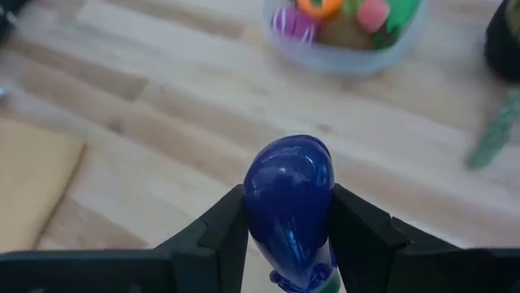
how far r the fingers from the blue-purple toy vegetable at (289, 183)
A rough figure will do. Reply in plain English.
Close to 0.02 meters.
